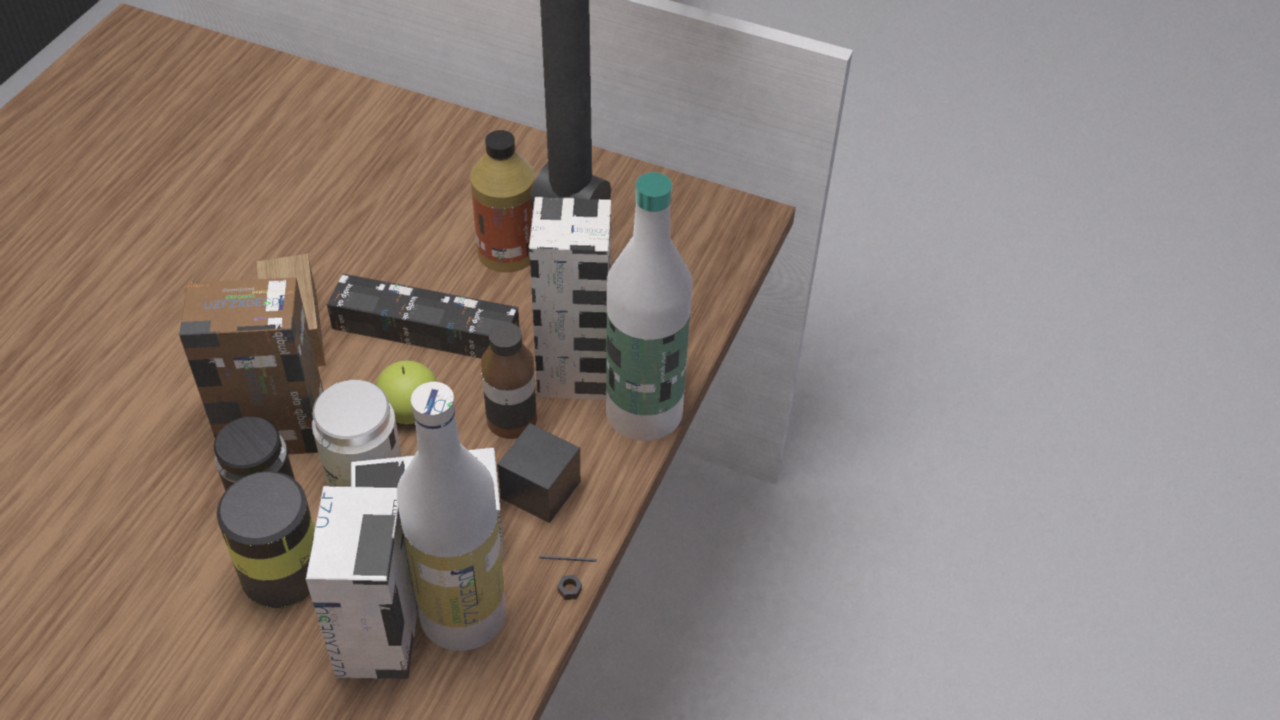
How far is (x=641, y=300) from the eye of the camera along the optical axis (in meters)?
1.201

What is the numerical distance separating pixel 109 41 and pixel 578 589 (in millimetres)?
996

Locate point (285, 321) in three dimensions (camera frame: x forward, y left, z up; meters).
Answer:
(1.197, 0.307, 0.033)

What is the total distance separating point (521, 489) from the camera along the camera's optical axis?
1266 mm

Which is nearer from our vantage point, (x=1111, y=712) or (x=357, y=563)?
(x=357, y=563)

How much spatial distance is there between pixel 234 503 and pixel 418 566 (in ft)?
0.574

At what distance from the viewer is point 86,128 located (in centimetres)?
162.5

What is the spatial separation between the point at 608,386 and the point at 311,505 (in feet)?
0.981

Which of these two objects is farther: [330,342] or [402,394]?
[330,342]

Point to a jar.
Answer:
[353,428]

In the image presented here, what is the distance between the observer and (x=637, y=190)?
1139 millimetres

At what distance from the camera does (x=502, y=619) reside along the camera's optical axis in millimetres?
1205

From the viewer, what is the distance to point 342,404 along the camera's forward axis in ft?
4.061

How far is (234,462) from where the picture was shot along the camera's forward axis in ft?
3.943

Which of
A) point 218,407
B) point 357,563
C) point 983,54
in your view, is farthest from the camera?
point 983,54

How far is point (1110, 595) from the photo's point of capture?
2.021 meters

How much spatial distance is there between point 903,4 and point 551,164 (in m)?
1.854

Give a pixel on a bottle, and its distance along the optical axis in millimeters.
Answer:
[648,321], 1214 millimeters

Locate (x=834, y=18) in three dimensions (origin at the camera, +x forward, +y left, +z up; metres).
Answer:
(2.917, -0.410, 0.720)
